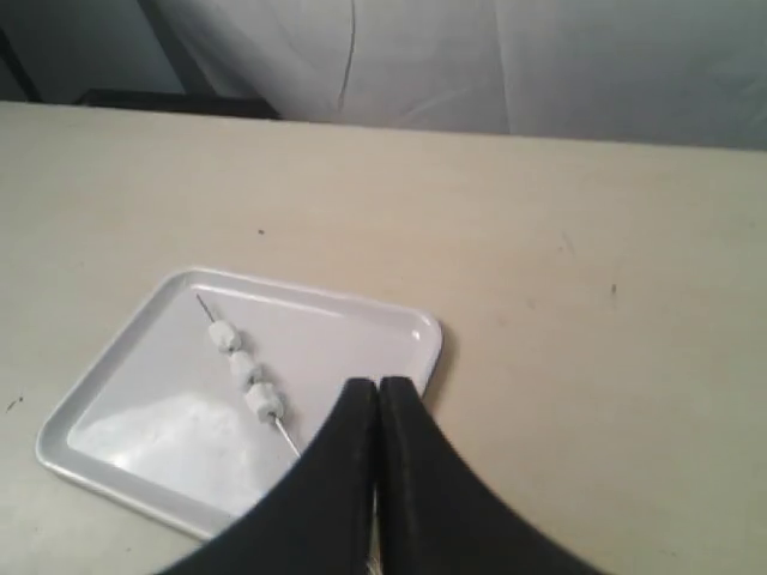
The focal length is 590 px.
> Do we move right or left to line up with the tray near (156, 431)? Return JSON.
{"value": "left"}
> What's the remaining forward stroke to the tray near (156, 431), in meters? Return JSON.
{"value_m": 0.256}
